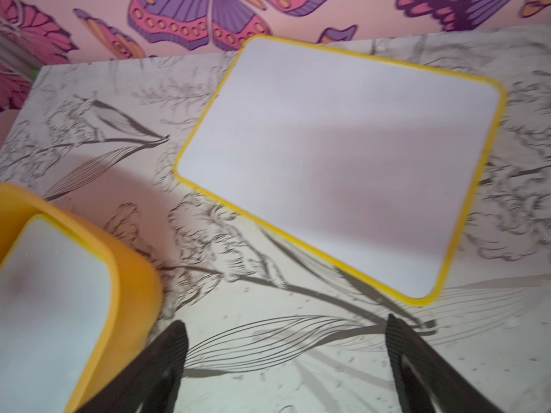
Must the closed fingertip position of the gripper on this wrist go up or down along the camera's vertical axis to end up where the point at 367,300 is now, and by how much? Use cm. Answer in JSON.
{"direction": "down", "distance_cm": 2.5}

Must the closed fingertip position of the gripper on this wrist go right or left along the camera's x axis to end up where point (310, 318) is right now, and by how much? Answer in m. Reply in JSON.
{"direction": "right", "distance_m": 0.026}

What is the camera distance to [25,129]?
0.411m

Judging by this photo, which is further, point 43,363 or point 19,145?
point 19,145

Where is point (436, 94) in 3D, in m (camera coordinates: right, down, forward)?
(0.163, -0.105, 0.225)

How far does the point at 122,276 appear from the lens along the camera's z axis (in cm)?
19.4

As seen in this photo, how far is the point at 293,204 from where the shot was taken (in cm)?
23.7

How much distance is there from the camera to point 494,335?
165mm

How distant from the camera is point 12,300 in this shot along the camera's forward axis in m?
0.285

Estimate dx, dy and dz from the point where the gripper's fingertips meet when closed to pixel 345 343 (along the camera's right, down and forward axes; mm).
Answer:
(54, 57, 96)

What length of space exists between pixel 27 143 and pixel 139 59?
0.226 metres

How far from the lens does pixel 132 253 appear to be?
234 millimetres

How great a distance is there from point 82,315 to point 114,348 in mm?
99

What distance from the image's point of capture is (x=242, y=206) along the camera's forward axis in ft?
0.831

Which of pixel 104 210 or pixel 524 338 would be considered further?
pixel 104 210

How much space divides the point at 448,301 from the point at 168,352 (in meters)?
0.199

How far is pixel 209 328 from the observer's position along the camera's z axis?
9.00 inches

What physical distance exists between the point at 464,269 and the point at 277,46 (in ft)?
1.018

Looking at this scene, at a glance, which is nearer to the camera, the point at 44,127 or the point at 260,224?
the point at 260,224

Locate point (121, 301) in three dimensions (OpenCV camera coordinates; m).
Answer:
(-0.120, 0.070, 0.189)

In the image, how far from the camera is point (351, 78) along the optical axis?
0.844 feet

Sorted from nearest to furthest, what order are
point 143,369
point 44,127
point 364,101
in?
1. point 143,369
2. point 364,101
3. point 44,127

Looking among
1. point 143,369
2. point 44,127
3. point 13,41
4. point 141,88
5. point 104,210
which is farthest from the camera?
point 13,41

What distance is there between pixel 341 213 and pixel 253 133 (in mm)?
137

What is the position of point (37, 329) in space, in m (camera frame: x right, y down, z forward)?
(-0.261, 0.126, 0.269)

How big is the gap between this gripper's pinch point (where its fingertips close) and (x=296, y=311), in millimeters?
121

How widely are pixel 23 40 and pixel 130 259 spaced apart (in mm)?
505
